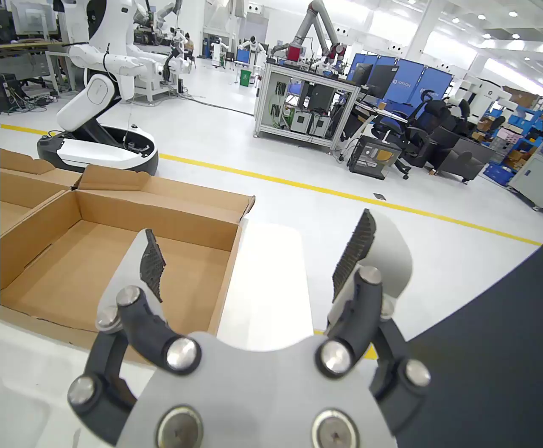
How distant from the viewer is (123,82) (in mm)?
1202

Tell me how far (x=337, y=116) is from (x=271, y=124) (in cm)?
98.4

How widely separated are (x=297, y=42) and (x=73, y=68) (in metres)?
3.754

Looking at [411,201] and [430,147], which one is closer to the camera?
[411,201]

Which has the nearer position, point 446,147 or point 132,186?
point 132,186

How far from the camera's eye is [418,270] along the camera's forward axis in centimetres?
150.2

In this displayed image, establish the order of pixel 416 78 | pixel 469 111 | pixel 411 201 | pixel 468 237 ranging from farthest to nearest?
pixel 416 78 > pixel 469 111 > pixel 411 201 > pixel 468 237

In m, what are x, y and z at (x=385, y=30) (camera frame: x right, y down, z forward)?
(3.043, -4.513, 4.664)

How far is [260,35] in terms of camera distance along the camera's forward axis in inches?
177.57

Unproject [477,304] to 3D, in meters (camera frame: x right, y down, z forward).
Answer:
(0.654, 0.271, 0.567)

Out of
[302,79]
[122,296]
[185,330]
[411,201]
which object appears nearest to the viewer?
[122,296]

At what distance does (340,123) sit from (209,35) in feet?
15.023

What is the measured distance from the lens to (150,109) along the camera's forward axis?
3150 mm

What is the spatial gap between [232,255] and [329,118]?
3.125m

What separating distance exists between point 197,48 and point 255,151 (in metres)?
4.444

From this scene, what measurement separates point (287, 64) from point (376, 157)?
1.712 meters

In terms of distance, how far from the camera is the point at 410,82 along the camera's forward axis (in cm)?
335.0

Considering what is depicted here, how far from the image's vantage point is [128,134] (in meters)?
1.593

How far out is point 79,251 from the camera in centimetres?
34.2

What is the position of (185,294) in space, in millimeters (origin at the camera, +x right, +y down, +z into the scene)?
(-120, 124, 320)

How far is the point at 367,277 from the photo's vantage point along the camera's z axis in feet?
0.256

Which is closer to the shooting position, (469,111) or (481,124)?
(469,111)

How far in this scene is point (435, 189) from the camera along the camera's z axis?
9.563 feet
